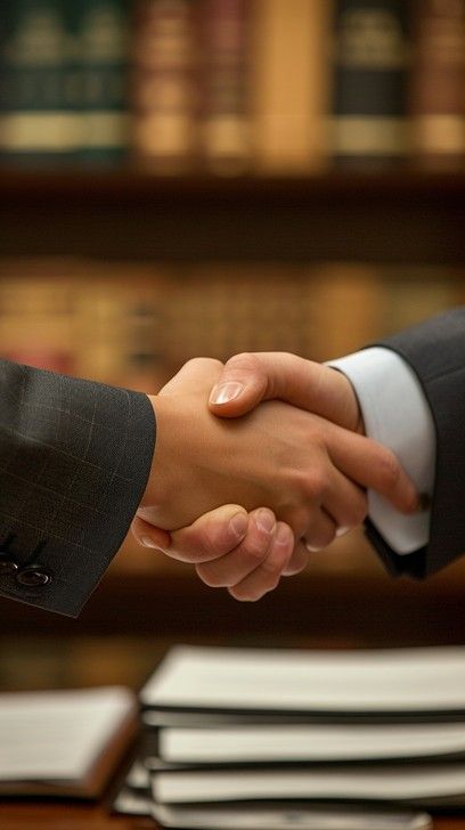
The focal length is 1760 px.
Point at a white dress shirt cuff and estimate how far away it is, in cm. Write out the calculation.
Position in the image: (398, 433)
Opposite edges: (377, 347), (416, 550)
Size in the image = sqrt((416 - 377)**2 + (550 - 347)**2) = 207 px
Real size ~ 9.5 cm
Depth = focal length * real size / size in the image = 1760 * 9.5 / 207 = 80.8 cm
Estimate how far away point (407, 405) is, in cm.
80.7
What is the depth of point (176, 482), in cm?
75.7
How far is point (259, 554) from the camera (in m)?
0.757
